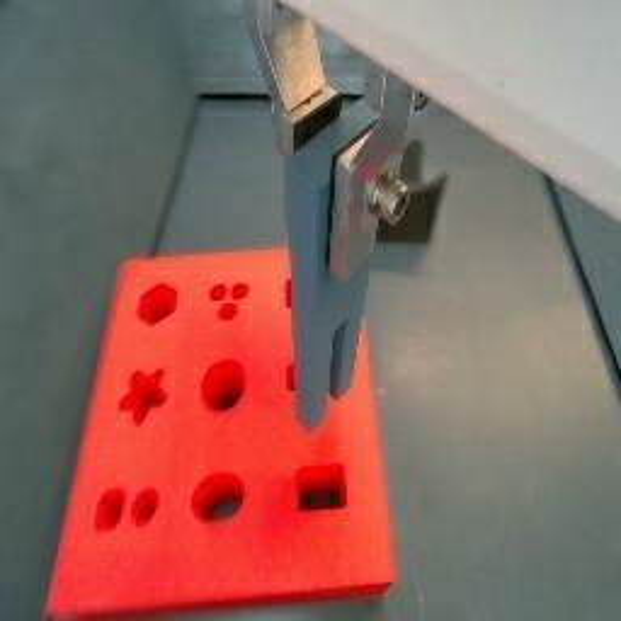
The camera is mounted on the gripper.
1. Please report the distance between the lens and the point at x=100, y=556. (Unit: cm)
25.8
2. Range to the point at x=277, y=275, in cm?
36.6
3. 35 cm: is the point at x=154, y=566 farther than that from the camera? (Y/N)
N
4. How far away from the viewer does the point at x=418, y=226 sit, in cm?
43.5
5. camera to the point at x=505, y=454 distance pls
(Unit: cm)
33.6
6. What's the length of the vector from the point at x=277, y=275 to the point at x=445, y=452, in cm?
19.6
